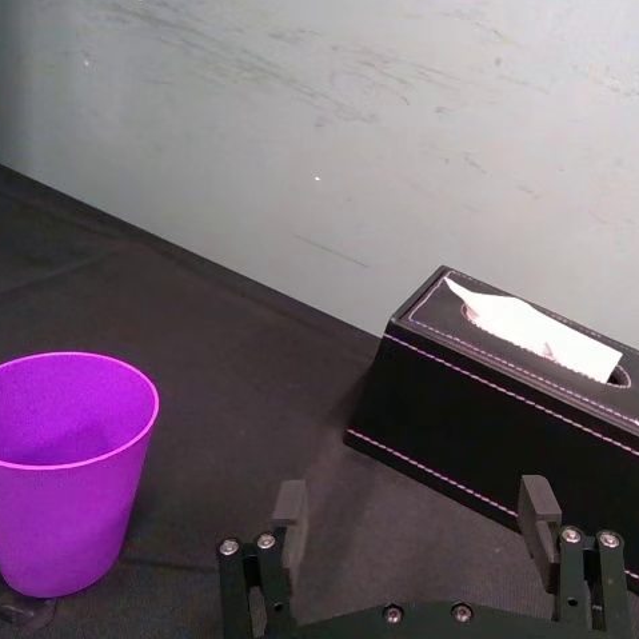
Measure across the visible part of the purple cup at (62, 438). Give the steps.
Real size ≈ 9.2 cm
Edge pixels: (33, 357), (109, 568)
Apparent size = √((109 - 33)² + (568 - 357)²) = 224 px
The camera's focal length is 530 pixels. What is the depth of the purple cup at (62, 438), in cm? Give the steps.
Depth = focal length · real size / apparent size = 530 · 9.2 / 224 = 21.8 cm
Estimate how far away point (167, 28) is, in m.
0.712
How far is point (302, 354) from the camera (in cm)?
41.3
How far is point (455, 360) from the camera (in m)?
0.291
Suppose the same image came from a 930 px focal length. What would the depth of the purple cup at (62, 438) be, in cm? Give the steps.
Depth = focal length · real size / apparent size = 930 · 9.2 / 224 = 38.2 cm
